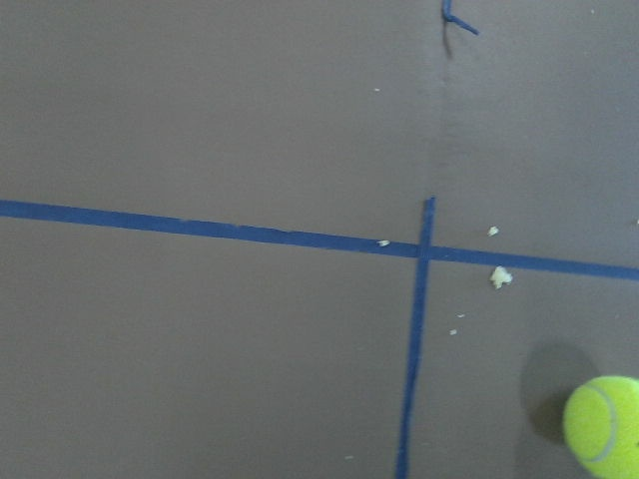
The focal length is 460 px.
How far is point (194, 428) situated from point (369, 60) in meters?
0.29

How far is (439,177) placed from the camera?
35.1cm

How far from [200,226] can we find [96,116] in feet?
0.34

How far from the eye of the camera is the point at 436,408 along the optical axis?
0.34 m

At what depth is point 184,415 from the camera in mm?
318

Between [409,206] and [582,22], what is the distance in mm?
220

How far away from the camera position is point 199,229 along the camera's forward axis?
12.85 inches

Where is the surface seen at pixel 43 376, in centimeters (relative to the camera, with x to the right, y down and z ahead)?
(-18.1, 8.9, 30.2)

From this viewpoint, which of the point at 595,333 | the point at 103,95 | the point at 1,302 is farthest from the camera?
the point at 595,333

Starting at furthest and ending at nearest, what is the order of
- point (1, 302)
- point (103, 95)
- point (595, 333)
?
point (595, 333), point (103, 95), point (1, 302)

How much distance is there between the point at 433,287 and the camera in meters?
0.35

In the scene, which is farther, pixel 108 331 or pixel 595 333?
pixel 595 333

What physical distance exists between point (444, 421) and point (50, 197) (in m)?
0.32

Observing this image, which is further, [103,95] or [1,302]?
[103,95]

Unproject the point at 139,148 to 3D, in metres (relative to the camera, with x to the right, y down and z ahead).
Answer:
(-0.125, -0.065, 0.323)

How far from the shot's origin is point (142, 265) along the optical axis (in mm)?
319

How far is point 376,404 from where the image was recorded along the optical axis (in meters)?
0.34

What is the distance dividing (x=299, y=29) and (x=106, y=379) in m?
0.28

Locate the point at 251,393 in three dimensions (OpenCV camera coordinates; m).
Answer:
(-0.048, 0.106, 0.323)

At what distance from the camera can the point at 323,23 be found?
0.34 metres

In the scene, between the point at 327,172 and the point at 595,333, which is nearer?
the point at 327,172

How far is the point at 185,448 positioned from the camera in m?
0.32

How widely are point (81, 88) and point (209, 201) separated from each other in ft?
0.38
